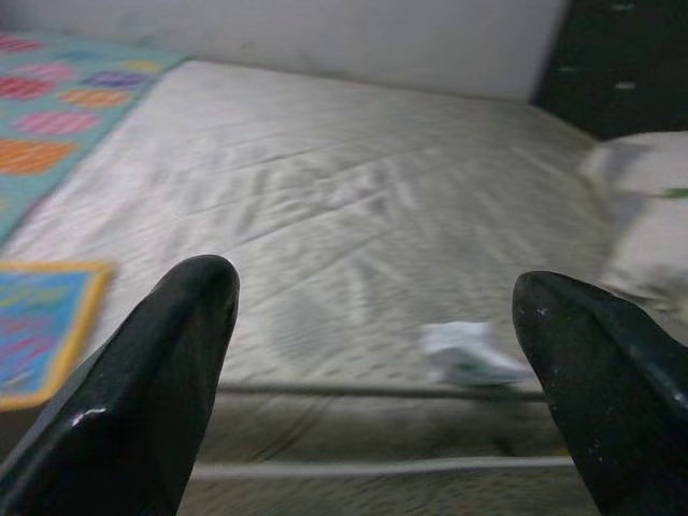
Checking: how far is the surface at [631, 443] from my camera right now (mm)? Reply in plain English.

It's about 64 mm away.

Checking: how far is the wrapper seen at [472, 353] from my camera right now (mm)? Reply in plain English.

It's about 394 mm away.

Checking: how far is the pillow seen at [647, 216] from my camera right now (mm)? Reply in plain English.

It's about 579 mm away.

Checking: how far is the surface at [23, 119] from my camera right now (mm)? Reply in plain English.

It's about 767 mm away.

